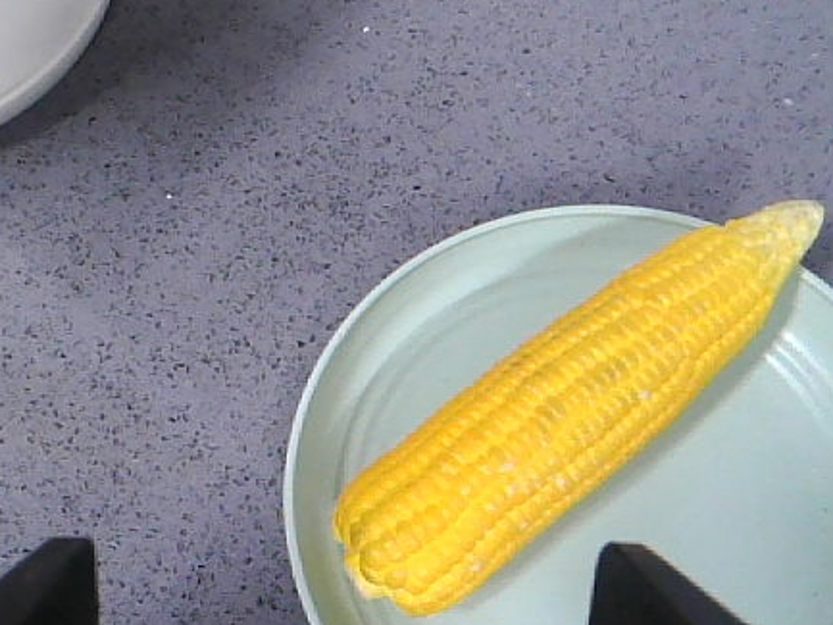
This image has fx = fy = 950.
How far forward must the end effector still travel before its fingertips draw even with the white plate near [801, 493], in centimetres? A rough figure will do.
About 16 centimetres

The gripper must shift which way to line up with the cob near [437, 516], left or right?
Right

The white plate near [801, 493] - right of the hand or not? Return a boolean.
True

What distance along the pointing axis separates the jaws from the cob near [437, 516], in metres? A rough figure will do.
About 0.12 metres

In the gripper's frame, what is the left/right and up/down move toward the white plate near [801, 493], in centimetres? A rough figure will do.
Right 14 centimetres, down 7 centimetres

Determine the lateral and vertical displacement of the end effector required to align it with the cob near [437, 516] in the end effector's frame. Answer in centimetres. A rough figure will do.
Right 2 centimetres, down 6 centimetres

